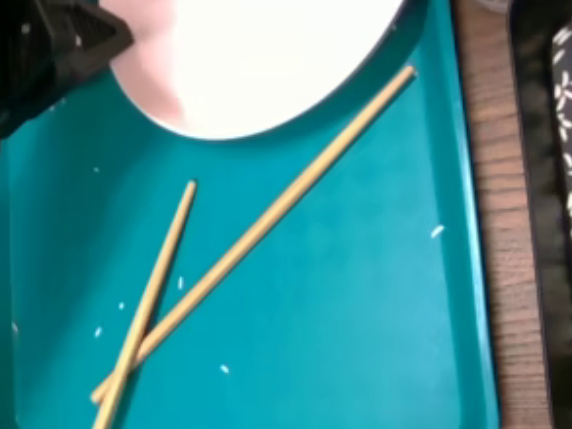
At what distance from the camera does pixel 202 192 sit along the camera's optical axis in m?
0.337

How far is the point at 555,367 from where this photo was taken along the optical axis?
0.786ft

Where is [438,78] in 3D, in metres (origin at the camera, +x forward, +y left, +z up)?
(0.288, -0.063, 0.057)

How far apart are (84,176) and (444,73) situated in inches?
8.26

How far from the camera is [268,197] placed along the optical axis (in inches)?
12.56

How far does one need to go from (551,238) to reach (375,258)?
0.228ft

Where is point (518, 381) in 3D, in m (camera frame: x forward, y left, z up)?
(0.263, -0.089, -0.066)

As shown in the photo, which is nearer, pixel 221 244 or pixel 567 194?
pixel 567 194

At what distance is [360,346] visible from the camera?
289mm

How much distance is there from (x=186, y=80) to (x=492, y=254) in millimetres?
172

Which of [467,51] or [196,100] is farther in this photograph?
[196,100]

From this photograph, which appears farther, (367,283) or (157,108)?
(157,108)

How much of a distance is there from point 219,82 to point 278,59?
32 mm

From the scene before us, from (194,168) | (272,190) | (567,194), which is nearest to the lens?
(567,194)

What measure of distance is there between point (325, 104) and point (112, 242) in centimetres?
14.3

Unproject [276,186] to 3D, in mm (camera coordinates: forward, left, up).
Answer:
(319, 6, 14)

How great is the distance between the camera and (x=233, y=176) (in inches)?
12.99

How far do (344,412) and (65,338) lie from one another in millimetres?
176

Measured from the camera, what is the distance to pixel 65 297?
36.8cm

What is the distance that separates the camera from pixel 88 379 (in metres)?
0.351

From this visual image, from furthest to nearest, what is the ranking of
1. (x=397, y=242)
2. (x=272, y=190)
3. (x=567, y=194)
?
1. (x=272, y=190)
2. (x=397, y=242)
3. (x=567, y=194)

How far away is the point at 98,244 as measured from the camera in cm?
36.2

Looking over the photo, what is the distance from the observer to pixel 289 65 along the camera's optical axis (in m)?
0.313
